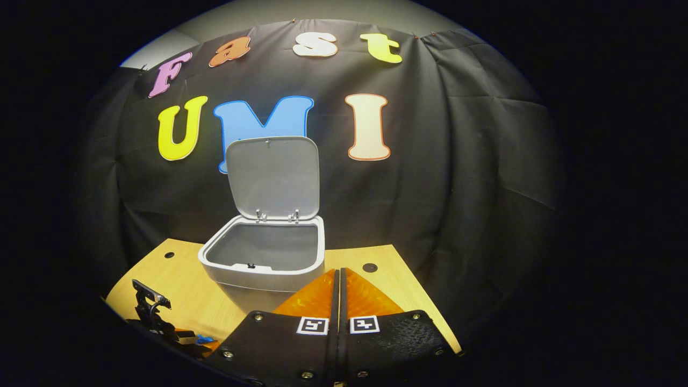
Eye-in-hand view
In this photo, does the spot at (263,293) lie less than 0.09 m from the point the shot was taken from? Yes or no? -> No.
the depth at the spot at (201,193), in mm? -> 521 mm or so.
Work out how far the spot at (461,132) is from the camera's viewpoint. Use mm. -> 543 mm, roughly.
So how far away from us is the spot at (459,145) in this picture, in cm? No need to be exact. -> Somewhere near 57 cm.
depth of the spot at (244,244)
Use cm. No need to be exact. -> Depth: 34 cm.
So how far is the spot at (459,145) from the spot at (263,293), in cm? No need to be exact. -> It comes to 83 cm.
